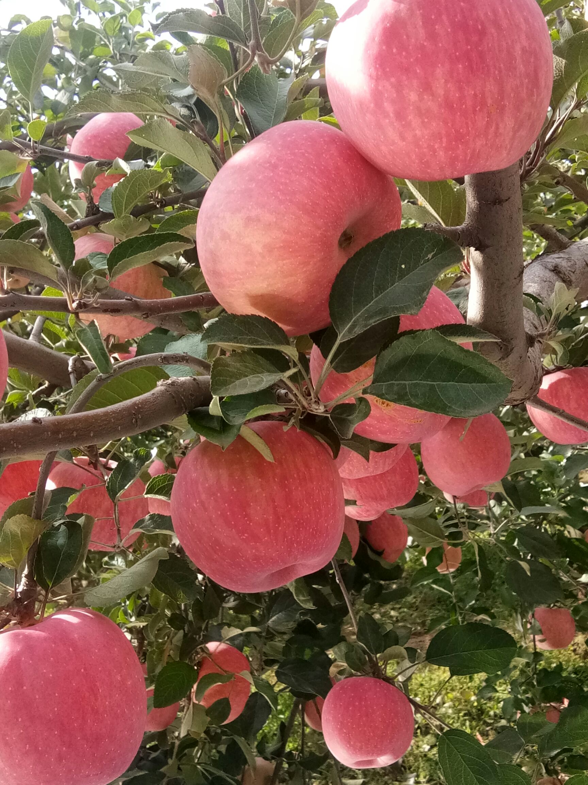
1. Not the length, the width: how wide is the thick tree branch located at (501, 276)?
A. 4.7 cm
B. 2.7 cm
B.
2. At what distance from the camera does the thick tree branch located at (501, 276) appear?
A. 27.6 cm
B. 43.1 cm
B.
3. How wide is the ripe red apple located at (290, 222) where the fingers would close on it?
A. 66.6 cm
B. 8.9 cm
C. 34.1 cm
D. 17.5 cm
B.
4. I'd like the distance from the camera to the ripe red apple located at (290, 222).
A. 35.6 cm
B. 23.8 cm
A.
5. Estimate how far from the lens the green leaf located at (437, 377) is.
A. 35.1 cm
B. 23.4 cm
A.
